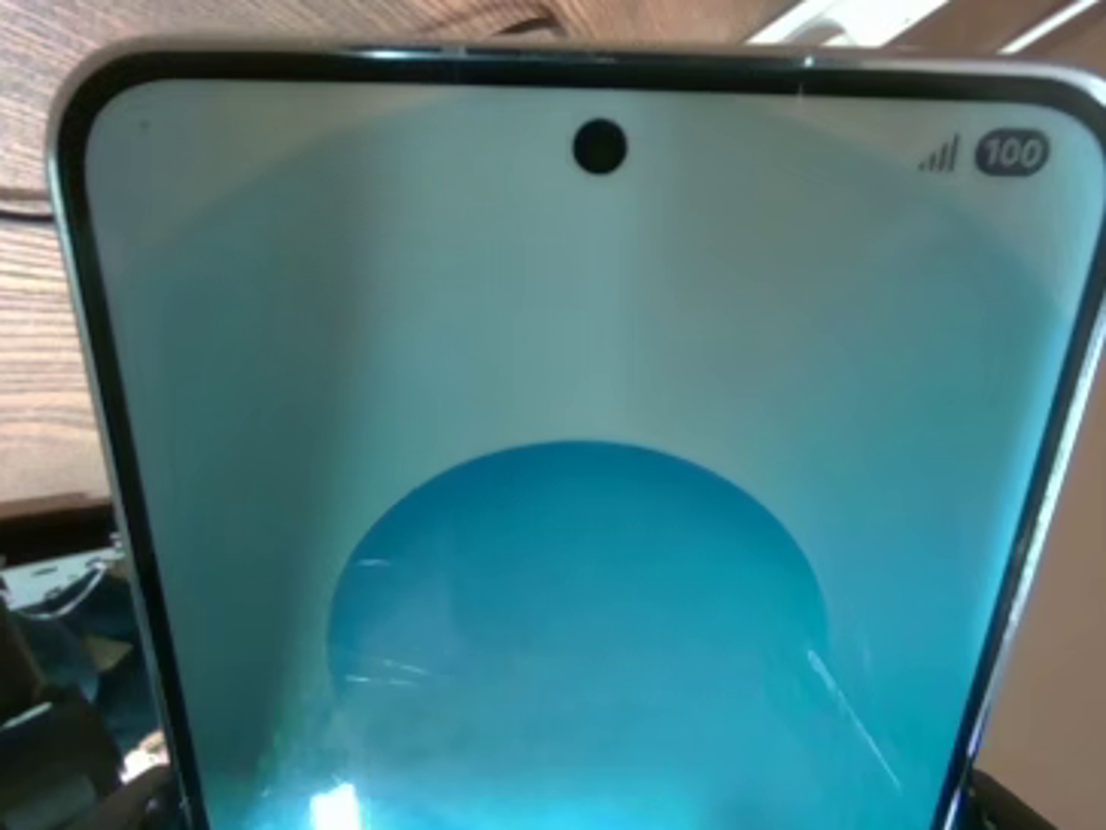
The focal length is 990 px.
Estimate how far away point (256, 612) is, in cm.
8.2
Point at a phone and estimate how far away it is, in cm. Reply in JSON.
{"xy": [597, 335], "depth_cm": 7.2}
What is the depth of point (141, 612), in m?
0.08
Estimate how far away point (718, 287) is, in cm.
7.0
